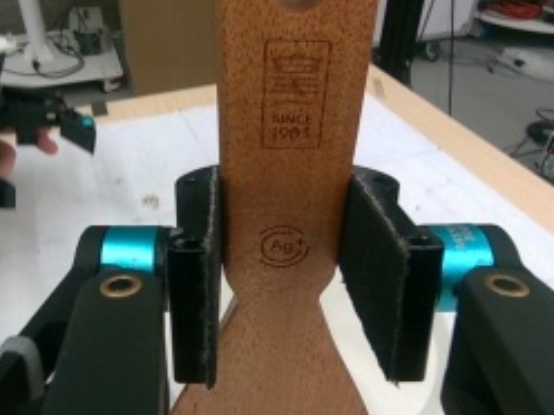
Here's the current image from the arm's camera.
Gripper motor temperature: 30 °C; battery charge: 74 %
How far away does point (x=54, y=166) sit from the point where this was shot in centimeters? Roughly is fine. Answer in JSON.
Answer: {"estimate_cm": 52}
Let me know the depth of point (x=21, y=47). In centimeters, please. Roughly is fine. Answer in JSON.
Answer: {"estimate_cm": 207}
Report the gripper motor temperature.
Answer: The gripper motor temperature is 30 °C.
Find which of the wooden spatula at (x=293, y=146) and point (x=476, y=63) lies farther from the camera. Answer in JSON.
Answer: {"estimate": "point (x=476, y=63)"}
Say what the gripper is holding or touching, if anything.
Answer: The gripper is holding a brown, wooden-looking utensil between its two black fingers.
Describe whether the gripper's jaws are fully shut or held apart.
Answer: Held apart by an object
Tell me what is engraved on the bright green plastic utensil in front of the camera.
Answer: The utensil is brown and looks wooden, not green plastic, and its engravings include "SINCE" and a circled "Ag+".
